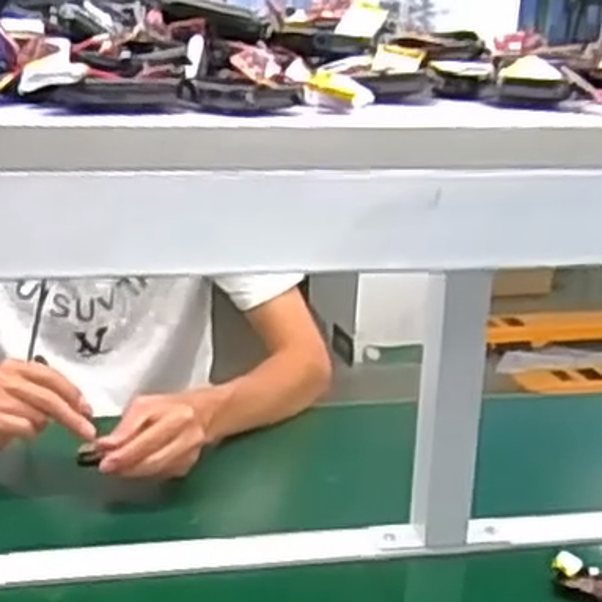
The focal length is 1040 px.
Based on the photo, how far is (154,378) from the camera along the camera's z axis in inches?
49.00

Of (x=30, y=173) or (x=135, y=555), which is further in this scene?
(x=135, y=555)

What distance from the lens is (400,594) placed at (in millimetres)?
931

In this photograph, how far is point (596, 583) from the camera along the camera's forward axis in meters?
0.834

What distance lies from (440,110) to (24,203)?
171 mm

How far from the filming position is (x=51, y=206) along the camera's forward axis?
1.164ft

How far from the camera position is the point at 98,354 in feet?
3.946

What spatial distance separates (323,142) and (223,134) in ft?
0.134

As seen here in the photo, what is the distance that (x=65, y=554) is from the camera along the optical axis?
2.834 feet

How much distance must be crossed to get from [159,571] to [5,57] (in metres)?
0.587

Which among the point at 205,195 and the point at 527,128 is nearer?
the point at 205,195

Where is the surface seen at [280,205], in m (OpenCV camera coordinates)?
(-0.008, -0.035, 0.374)

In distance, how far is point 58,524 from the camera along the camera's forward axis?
0.979 meters

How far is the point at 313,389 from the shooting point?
45.70 inches

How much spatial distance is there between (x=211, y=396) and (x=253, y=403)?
7.8cm

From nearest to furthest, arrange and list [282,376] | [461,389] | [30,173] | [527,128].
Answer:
1. [30,173]
2. [527,128]
3. [461,389]
4. [282,376]

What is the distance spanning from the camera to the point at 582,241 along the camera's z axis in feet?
1.362

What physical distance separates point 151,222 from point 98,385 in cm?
88.2

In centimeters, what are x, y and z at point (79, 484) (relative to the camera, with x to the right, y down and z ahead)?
(-24.4, 20.3, 113.6)

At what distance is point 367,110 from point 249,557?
56.9 cm

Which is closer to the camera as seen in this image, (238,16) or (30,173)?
(30,173)

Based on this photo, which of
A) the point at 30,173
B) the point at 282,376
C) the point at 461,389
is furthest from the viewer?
the point at 282,376

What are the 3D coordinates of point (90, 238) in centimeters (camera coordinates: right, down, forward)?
(-7.4, -2.2, 36.2)
